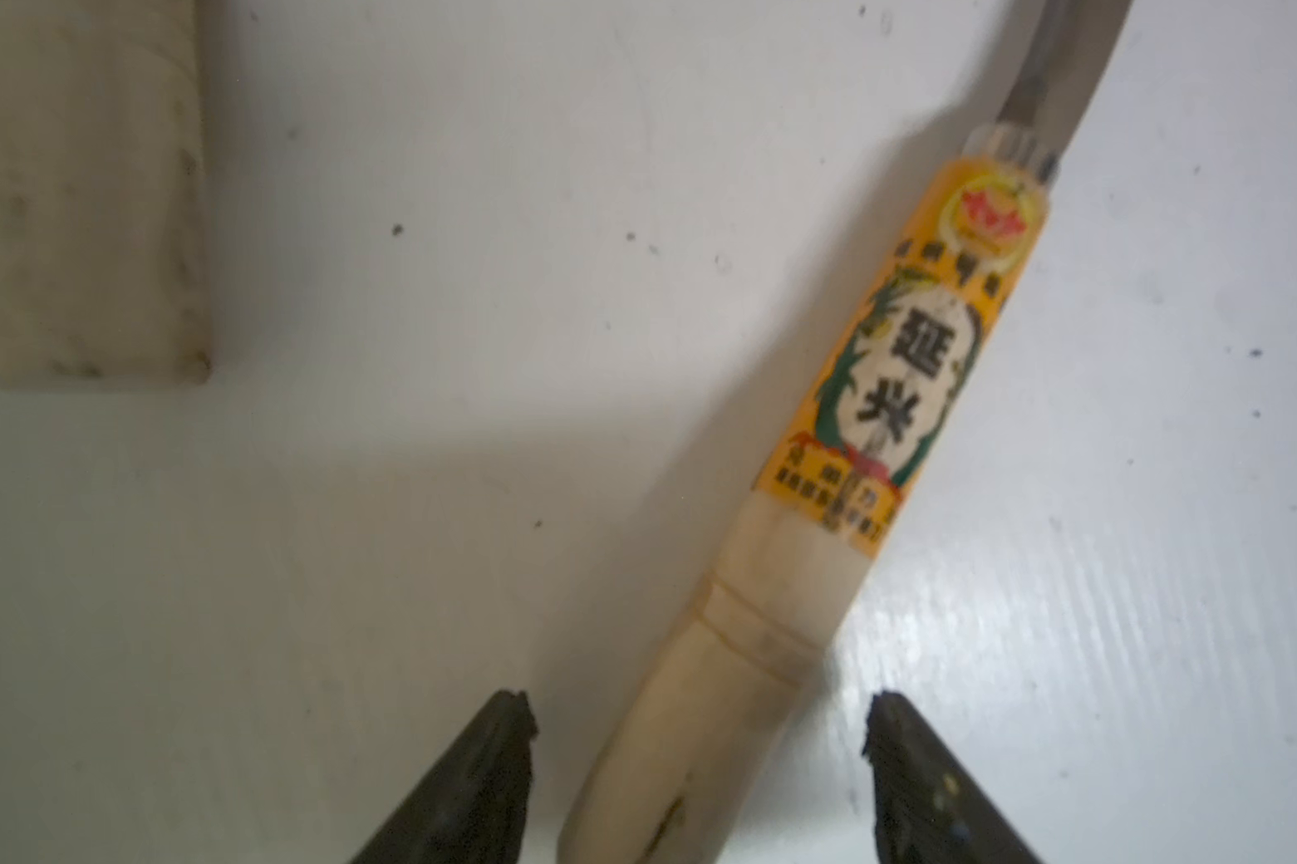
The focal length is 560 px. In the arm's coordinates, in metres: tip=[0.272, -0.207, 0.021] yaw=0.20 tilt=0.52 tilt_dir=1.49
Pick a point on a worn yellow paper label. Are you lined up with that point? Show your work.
Worn yellow paper label: at (844, 464)
Where the gripper would land: (702, 720)
Gap right in the image ≈ 0.022 m
Gap up in the image ≈ 0.042 m
Image right, in the arm's axes = (cos(yaw), sin(yaw)) = (cos(0.20), sin(0.20)) = (0.980, 0.199)
Image up, in the arm's axes = (-sin(yaw), cos(yaw)) = (-0.199, 0.980)
Move = gap right · image right + gap up · image up = 0.022 · (0.980, 0.199) + 0.042 · (-0.199, 0.980) = (0.013, 0.046) m
Goal = tip + move = (0.272, -0.207) + (0.013, 0.046) = (0.285, -0.161) m
Length of the move = √(0.013² + 0.046²) = 0.048 m
Lined up (within 0.02 m)? 0.048 ≥ 0.02, so no
